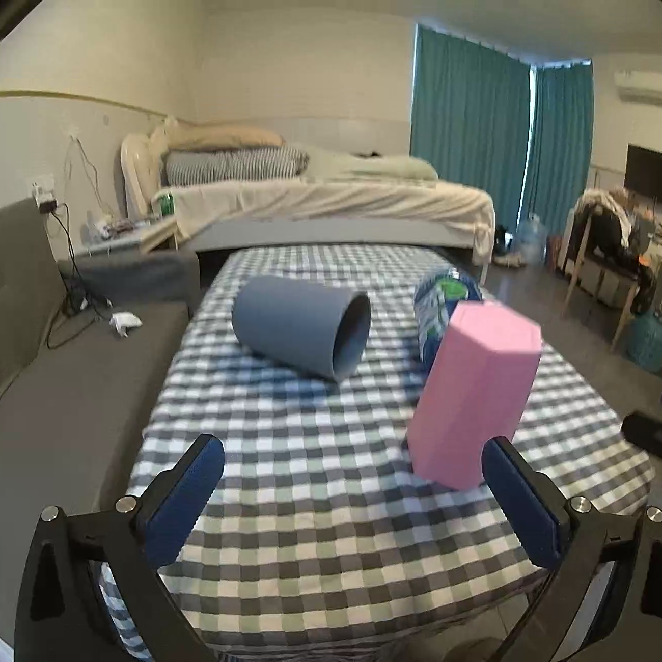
At its longest, the grey cup at <303, 331> measures roughly 11.8 cm.
Between the grey cup at <303, 331> and the pink hexagonal cup at <474, 394>, the more distant from the lens is the grey cup.
The real width of the grey cup at <303, 331> is roughly 6.8 cm.
